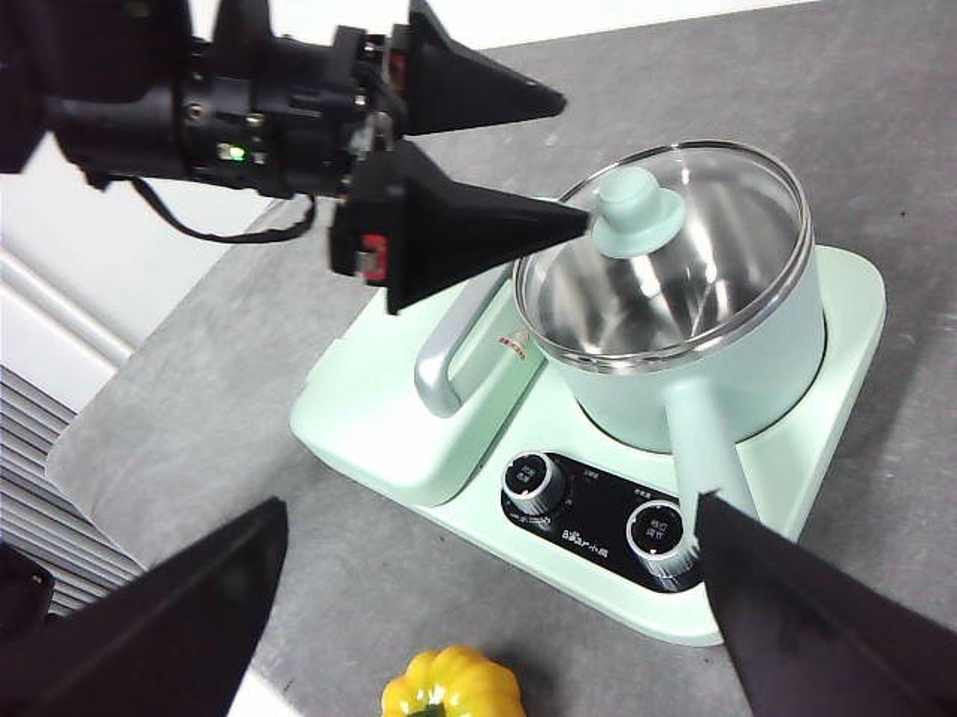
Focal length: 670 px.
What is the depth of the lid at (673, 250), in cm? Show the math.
True size ≈ 15.3 cm
Opposite edges: (527, 324), (800, 188)
Apparent size = √((800 - 527)² + (324 - 188)²) = 305 px
Depth = focal length × true size / apparent size = 670 × 15.3 / 305 = 33.6 cm
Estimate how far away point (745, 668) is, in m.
0.103
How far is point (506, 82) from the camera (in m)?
0.316
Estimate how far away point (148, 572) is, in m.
0.093
